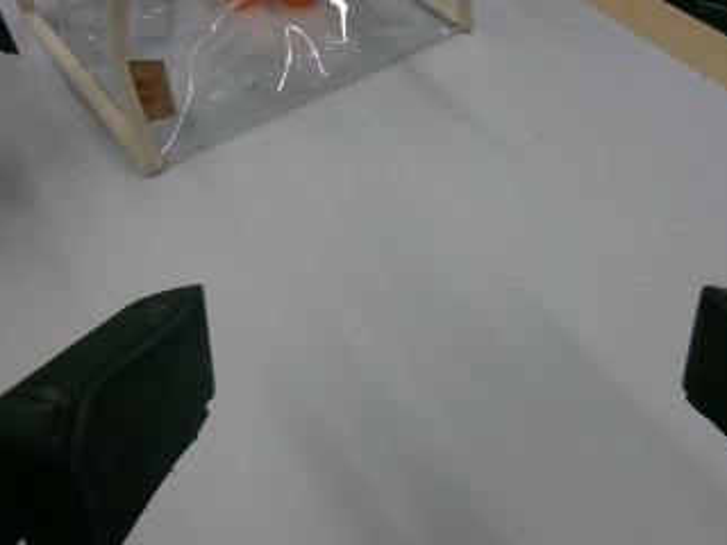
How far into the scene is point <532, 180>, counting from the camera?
Along the camera's viewing axis, point <532, 180> is 278 mm out.
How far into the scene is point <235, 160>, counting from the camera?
Along the camera's viewing axis, point <235, 160> is 296 mm out.
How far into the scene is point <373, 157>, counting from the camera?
Along the camera's viewing axis, point <373, 157> is 292 mm out.
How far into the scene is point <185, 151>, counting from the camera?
Along the camera's viewing axis, point <185, 151> is 301 mm out.
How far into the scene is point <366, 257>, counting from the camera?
Along the camera's viewing axis, point <366, 257> is 254 mm out.
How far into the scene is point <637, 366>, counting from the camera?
Along the camera's viewing axis, point <637, 366> is 214 mm out.
